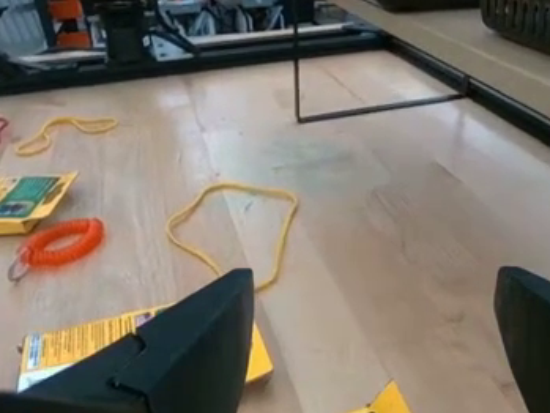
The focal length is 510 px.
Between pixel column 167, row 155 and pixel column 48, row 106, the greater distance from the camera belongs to pixel column 48, row 106.
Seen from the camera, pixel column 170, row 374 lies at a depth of 2.6 inches.
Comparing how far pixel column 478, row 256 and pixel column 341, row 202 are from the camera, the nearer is pixel column 478, row 256.
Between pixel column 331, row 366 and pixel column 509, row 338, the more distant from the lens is pixel column 331, row 366.
